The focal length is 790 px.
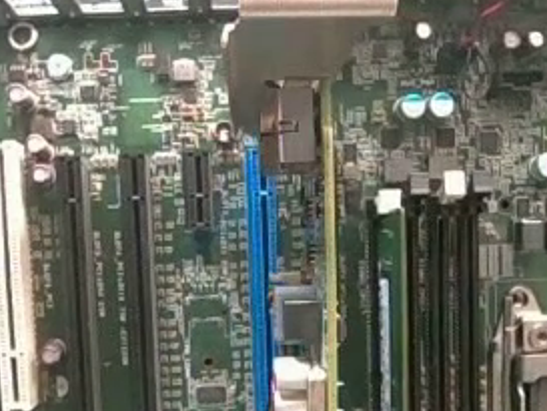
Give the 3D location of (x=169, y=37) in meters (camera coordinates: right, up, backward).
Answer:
(-0.034, 0.054, -0.266)

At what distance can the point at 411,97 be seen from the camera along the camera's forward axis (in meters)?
0.264

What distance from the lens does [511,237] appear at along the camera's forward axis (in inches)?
10.67

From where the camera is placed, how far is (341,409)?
0.864 feet

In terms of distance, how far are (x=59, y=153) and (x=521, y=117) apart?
0.154 m

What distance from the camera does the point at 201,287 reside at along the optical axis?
10.33 inches

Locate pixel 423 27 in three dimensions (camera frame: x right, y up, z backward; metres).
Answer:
(0.048, 0.056, -0.263)

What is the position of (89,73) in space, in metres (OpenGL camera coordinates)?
(-0.060, 0.043, -0.264)

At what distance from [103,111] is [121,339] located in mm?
75

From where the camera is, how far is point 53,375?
25.6 centimetres

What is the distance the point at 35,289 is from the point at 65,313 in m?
0.013

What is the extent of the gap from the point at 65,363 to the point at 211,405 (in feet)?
0.167

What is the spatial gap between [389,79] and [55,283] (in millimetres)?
130

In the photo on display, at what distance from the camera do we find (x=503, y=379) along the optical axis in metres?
0.257

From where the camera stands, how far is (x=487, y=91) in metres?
0.272

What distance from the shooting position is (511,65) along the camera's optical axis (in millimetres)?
272

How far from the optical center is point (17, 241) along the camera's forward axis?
0.247 meters

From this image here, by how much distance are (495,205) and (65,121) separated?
0.478ft
